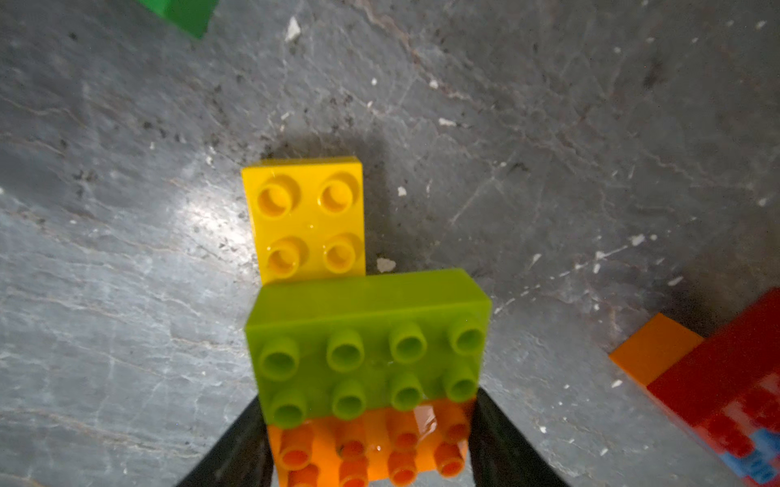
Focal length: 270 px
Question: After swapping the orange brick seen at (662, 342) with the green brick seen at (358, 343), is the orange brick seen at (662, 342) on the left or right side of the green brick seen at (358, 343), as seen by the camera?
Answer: left

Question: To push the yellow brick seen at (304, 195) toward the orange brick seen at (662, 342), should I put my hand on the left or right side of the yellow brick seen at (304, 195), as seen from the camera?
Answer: left

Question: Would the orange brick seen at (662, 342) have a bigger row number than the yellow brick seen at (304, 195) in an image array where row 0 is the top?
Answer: yes

